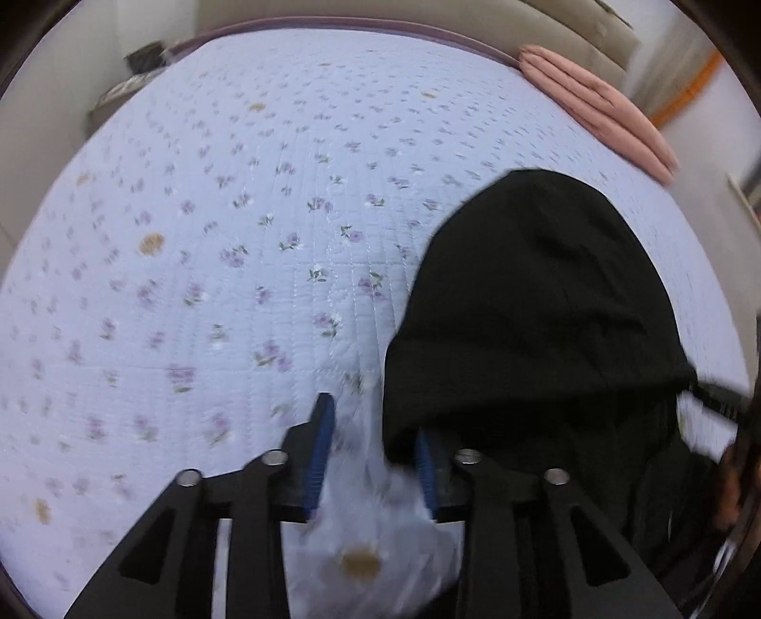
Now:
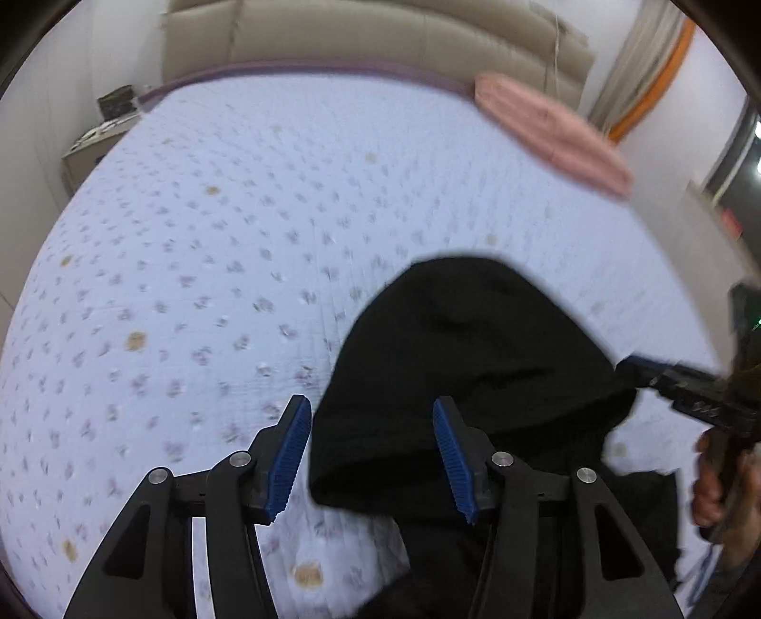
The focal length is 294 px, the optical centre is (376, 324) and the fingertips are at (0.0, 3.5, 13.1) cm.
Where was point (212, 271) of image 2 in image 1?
[253, 173]
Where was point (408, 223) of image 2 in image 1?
[476, 151]
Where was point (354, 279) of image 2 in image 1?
[425, 192]
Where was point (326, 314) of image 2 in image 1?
[395, 221]
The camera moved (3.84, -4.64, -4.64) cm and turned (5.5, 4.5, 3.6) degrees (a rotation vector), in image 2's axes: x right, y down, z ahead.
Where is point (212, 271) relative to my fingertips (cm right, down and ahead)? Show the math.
Same point in image 1: (253, 173)
Lens distortion: too large to triangulate
Estimated depth ~ 25.2 cm
Right of the camera ~ -16.1 cm
Down from the camera ~ -5.2 cm
From the fingertips = (right, down, depth) - fingertips = (-16.1, -5.2, 25.2) - (0.0, 3.5, 13.1) = (-16.1, -8.7, 12.1) cm
Between the fingers? no
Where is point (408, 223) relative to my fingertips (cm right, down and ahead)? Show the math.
Same point in image 1: (476, 151)
Lens distortion: too large to triangulate
Estimated depth ~ 34.4 cm
Right of the camera ~ 3.9 cm
Down from the camera ~ -12.4 cm
From the fingertips = (right, down, depth) - fingertips = (3.9, -12.4, 34.4) - (0.0, 3.5, 13.1) = (3.9, -15.9, 21.3) cm
Between the fingers? no
